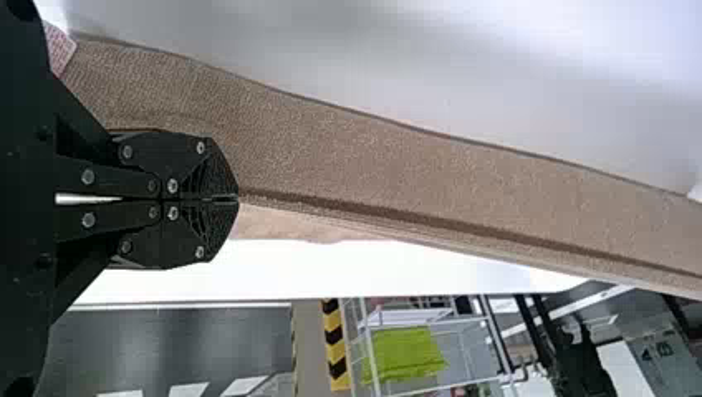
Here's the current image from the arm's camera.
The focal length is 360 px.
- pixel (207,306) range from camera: 112 in
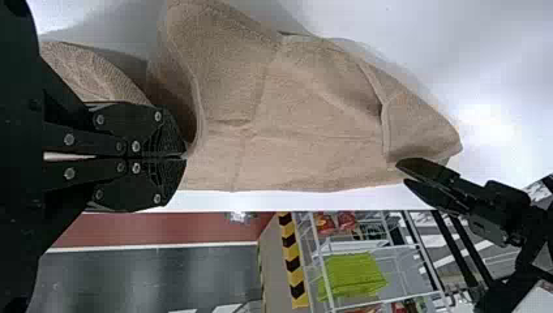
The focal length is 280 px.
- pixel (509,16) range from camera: 13 in
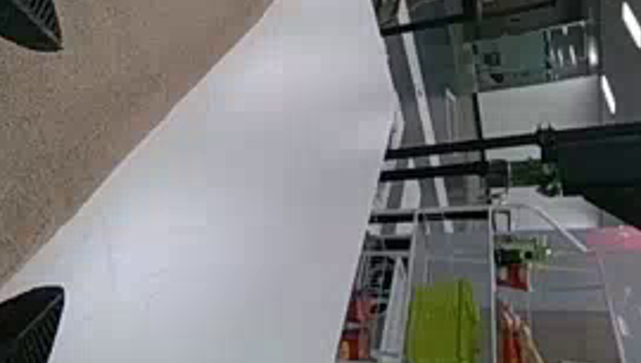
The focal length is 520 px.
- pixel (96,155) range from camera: 12 in
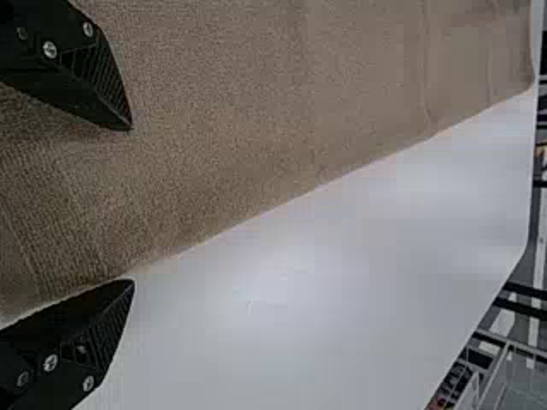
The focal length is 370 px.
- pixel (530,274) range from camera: 188 in
